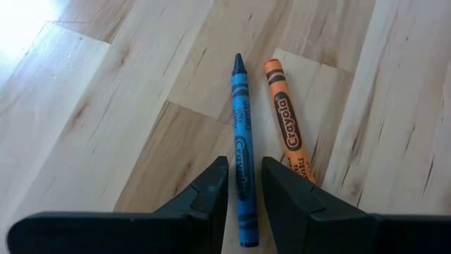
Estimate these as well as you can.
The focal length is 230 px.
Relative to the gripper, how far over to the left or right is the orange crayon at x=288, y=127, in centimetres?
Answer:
1.9 right
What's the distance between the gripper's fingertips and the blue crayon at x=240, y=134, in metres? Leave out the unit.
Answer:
0.017
